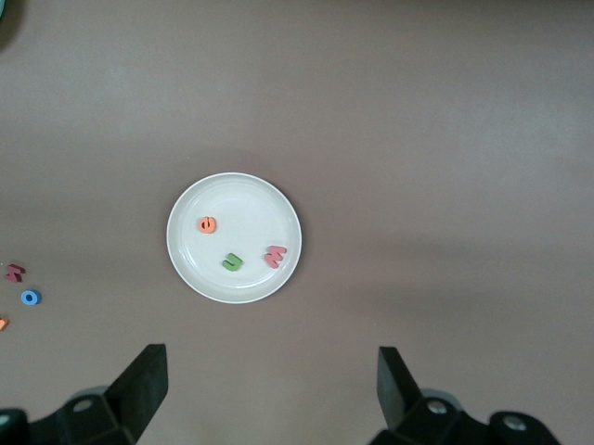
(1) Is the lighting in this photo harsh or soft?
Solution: Fairly soft and even
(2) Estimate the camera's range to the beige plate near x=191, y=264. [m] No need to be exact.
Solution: About 0.55 m
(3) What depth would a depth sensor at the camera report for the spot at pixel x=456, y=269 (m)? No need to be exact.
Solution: About 0.56 m
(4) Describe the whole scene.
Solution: A white plate sits on a plain greyish-brown surface with three small colourful letter-shaped pieces on it. A few more small coloured pieces lie near the left edge. Two black gripper fingers reach in from the bottom of the view.
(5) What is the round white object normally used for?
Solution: It is a plate, normally used for holding or serving food.
